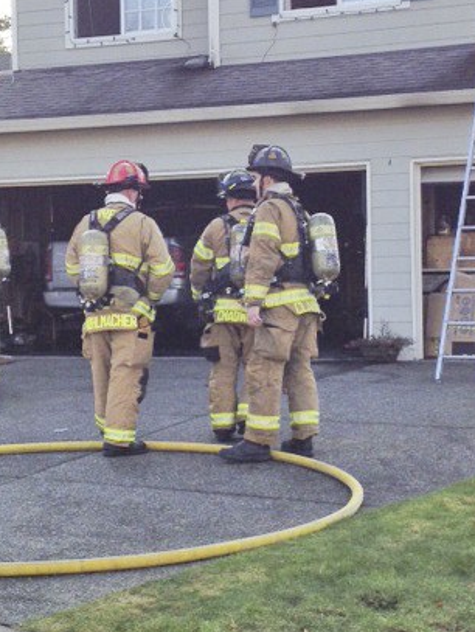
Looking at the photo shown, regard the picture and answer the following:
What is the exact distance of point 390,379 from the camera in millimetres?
11996

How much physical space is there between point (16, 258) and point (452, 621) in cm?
1231

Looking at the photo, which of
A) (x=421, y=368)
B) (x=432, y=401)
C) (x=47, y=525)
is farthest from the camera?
(x=421, y=368)

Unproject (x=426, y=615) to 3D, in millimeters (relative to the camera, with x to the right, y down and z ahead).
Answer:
(742, 1179, 4827)

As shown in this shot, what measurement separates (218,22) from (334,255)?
8143mm

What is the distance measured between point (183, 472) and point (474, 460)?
74.0 inches

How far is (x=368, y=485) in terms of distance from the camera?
7283 mm

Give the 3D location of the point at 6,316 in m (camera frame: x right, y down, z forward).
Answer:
(-2.95, 0.00, 15.72)

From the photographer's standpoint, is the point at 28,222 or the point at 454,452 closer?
the point at 454,452

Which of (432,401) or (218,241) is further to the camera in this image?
(432,401)

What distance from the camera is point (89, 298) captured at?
8098 millimetres

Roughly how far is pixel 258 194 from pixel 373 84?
556 centimetres

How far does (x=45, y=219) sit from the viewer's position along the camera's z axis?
55.6 feet

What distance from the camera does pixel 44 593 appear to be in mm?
5292

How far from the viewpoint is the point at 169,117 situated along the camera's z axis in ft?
46.1

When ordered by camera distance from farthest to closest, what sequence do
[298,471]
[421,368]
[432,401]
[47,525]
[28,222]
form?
1. [28,222]
2. [421,368]
3. [432,401]
4. [298,471]
5. [47,525]

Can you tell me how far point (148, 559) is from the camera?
5.58 meters

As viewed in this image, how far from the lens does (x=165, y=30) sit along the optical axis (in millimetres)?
16015

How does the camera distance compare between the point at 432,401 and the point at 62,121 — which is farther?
the point at 62,121

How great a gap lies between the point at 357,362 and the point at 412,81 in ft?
10.3

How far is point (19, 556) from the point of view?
5.88 metres

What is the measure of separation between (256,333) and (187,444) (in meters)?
1.03

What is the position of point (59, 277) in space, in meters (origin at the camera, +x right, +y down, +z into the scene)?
(-2.18, -0.48, 15.02)
